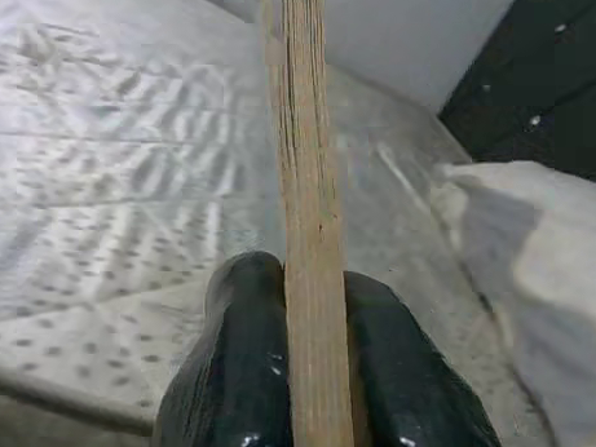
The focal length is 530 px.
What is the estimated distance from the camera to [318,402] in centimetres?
6.3

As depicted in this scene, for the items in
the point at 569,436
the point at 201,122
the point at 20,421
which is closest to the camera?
the point at 20,421

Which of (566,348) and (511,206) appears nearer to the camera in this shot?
(566,348)

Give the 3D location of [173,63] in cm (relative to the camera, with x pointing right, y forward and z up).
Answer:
(-19.6, 83.2, 25.1)

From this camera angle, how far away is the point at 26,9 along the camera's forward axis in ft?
2.324

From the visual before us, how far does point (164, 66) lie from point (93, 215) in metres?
0.447

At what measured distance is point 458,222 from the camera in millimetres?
791

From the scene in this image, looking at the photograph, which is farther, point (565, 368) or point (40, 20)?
point (40, 20)

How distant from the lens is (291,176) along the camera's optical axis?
0.081 metres

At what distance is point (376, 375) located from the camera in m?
0.062

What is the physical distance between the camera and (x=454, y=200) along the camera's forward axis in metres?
0.822

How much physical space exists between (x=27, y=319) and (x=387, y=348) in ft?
0.969

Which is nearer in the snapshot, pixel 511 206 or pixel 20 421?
pixel 20 421

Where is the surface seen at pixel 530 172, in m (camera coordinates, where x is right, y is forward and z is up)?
(0.340, 0.794, 0.074)

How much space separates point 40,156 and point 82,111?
121mm

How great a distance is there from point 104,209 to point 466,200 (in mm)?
547

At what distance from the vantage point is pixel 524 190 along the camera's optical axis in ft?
2.379

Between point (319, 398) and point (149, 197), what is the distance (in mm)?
440

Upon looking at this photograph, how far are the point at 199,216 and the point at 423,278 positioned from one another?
0.296 m

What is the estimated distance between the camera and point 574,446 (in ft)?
1.505

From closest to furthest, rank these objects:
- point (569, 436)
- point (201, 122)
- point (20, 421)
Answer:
point (20, 421) → point (569, 436) → point (201, 122)

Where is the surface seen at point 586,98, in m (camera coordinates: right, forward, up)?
(0.566, 1.079, 0.244)

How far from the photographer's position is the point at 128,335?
330 millimetres
